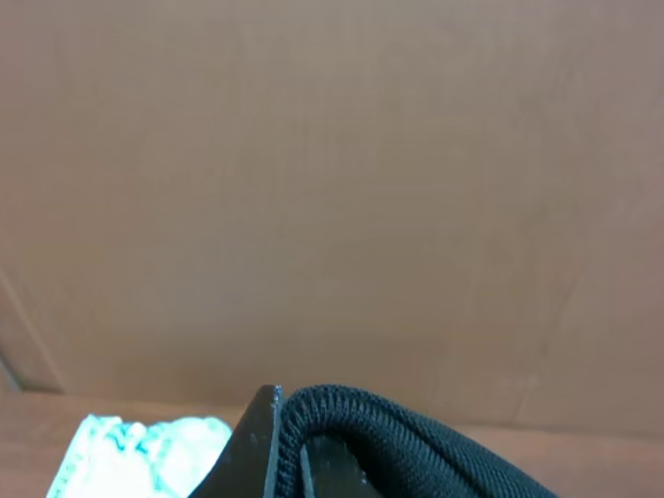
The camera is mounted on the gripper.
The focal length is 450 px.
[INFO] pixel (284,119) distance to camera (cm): 50
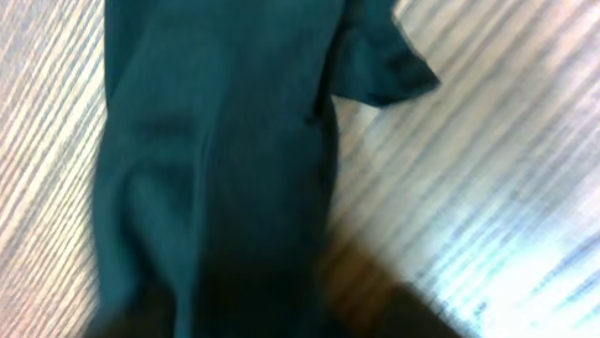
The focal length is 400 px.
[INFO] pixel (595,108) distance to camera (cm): 17
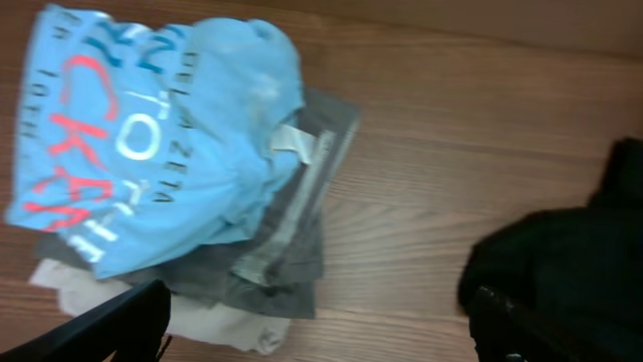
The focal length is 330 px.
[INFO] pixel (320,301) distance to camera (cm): 36
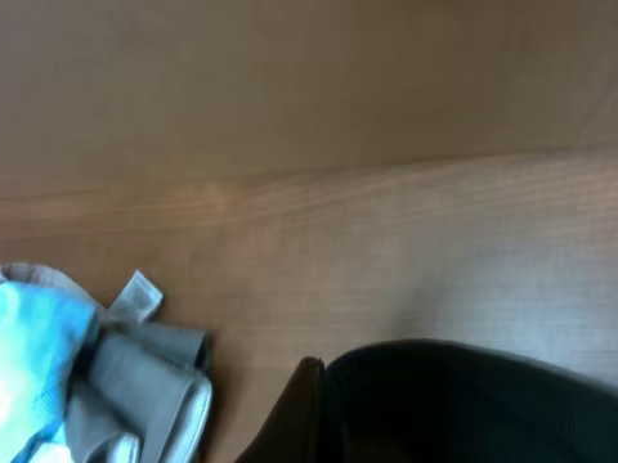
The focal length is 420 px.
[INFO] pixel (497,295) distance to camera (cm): 29
